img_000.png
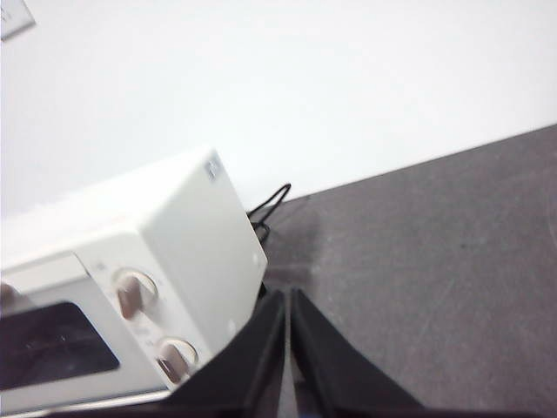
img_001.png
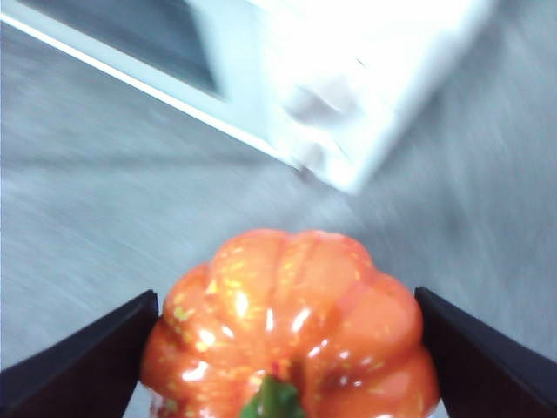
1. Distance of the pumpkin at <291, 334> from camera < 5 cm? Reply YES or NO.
NO.
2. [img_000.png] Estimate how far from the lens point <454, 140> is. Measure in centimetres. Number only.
66.1
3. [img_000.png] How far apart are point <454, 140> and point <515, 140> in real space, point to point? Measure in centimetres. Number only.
9.0
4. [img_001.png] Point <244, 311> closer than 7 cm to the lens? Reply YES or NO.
NO.
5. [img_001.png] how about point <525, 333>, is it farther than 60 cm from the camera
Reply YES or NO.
NO.
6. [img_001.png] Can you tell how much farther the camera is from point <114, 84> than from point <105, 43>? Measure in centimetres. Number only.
6.0
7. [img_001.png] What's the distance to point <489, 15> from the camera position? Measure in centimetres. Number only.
32.6
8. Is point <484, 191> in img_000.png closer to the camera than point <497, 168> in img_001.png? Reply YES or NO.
NO.
